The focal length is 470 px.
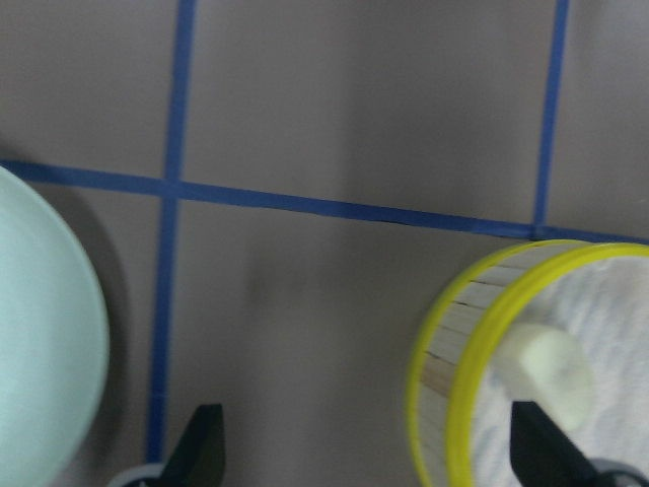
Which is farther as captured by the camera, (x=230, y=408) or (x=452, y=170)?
(x=452, y=170)

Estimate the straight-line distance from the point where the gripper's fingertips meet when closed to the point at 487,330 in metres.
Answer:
0.110

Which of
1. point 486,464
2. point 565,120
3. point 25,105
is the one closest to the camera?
point 25,105

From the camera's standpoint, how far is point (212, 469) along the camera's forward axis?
0.132 meters

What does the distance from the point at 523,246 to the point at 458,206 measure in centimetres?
4.9

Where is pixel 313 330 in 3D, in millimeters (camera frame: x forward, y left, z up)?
(287, 9, -54)

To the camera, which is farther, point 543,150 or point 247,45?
point 543,150

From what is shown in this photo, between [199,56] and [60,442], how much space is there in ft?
0.723

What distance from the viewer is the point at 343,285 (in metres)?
0.291

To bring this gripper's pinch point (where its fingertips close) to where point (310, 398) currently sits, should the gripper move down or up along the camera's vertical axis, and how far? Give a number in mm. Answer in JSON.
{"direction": "down", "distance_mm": 37}

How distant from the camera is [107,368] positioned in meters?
0.259

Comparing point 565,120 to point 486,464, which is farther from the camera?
point 565,120

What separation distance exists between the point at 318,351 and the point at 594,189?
0.745ft

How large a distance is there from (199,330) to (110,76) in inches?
5.91

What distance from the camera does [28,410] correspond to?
246 millimetres

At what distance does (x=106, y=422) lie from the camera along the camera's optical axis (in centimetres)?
26.0

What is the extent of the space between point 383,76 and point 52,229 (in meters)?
0.209

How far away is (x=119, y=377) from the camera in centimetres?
26.1

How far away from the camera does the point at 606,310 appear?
0.965 feet

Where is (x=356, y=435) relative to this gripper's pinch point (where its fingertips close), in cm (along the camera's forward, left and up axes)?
(13.3, -0.5, -6.2)

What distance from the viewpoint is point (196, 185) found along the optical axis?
0.270 metres

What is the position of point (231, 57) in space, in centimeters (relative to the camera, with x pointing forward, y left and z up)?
(27.4, 5.7, 10.8)

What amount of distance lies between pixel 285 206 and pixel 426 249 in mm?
95

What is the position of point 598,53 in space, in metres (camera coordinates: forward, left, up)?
(0.334, -0.193, 0.136)

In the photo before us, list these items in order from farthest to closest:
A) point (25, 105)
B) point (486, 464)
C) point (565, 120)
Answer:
point (565, 120) → point (486, 464) → point (25, 105)

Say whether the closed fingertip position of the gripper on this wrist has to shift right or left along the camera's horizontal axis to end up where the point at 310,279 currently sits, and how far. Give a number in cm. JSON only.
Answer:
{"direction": "left", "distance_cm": 2.3}

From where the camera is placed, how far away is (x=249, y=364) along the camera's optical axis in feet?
0.912
